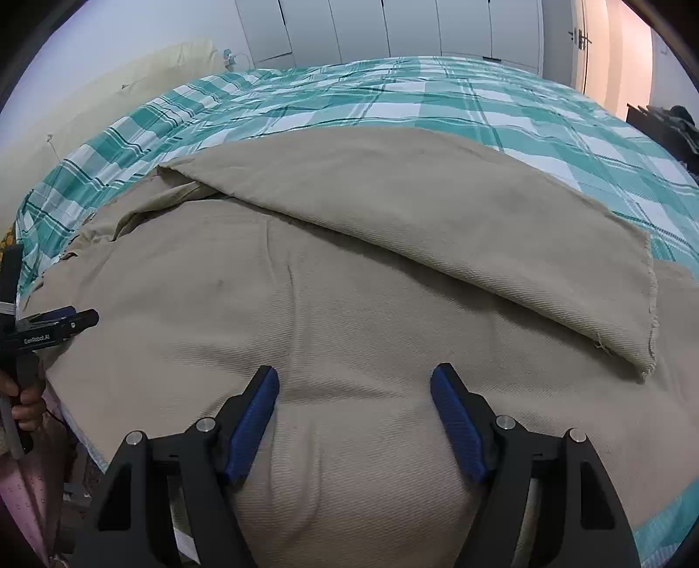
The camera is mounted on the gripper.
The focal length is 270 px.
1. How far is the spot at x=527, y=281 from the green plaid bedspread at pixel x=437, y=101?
approx. 39.8 centimetres
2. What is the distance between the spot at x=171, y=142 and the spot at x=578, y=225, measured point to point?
approx. 87.0 centimetres
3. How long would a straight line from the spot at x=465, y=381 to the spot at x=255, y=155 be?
approx. 27.2 centimetres
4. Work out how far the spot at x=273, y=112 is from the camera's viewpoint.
approx. 43.8 centimetres
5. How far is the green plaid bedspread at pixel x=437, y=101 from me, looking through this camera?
approx. 33.8 centimetres
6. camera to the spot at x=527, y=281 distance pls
approx. 10.6 centimetres
